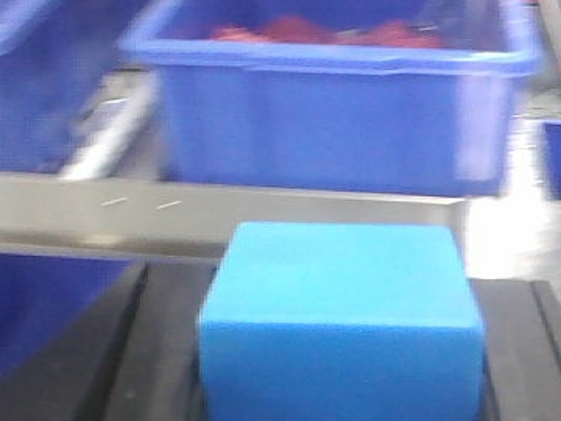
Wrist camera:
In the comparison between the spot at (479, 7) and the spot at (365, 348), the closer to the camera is the spot at (365, 348).
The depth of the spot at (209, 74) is 0.685 metres.
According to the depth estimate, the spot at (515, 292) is 0.109 metres from the camera.
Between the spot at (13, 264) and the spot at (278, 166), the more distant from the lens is the spot at (13, 264).
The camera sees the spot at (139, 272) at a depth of 0.114 metres.
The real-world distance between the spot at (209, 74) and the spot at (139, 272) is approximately 0.587 metres.
